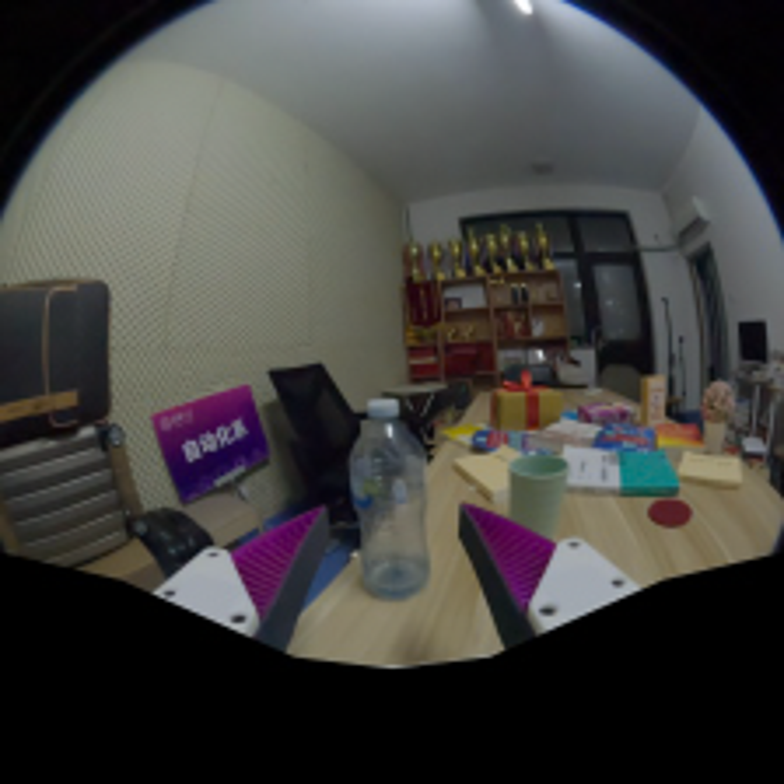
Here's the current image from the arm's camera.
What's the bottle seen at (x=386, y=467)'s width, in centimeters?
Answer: 6.6 centimeters
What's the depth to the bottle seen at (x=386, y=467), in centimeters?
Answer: 26.5 centimeters
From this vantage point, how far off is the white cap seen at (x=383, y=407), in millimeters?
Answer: 282 millimeters
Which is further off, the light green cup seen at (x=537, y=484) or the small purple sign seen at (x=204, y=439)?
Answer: the small purple sign
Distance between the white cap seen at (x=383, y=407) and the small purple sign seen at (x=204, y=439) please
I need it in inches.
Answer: 50.2 inches
